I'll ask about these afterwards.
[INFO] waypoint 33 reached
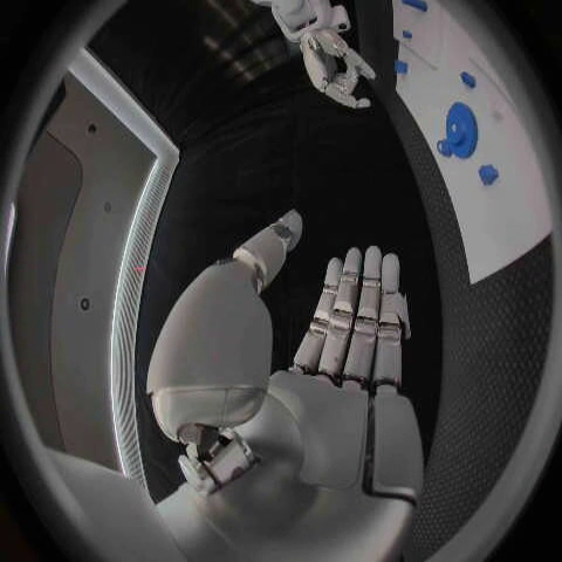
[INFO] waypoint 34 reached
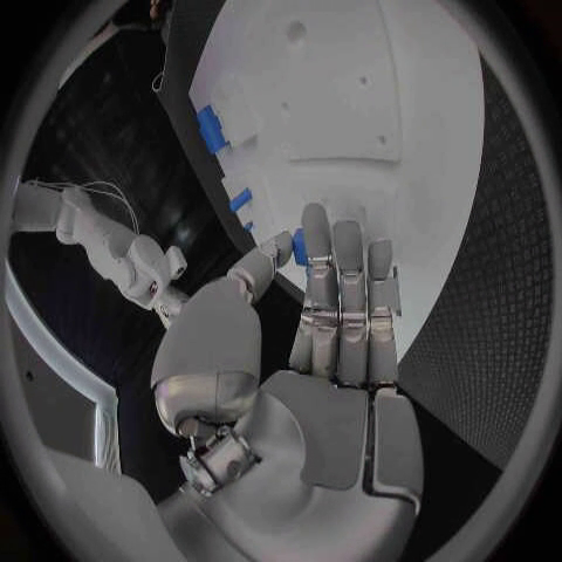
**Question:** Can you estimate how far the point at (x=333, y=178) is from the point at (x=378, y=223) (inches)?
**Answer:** 2.0 inches

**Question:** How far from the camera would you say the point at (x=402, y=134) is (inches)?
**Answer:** 2.6 inches

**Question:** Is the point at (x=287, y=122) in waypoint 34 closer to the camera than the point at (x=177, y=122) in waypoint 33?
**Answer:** yes

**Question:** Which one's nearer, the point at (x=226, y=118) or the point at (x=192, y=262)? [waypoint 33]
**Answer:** the point at (x=192, y=262)

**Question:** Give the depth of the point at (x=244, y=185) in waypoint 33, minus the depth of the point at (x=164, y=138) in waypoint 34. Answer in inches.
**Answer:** 18.8 inches

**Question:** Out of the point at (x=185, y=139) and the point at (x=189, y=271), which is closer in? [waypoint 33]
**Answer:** the point at (x=189, y=271)

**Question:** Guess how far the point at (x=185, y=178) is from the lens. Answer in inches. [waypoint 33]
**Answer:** 46.3 inches

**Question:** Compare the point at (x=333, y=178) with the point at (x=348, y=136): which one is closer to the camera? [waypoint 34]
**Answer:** the point at (x=348, y=136)

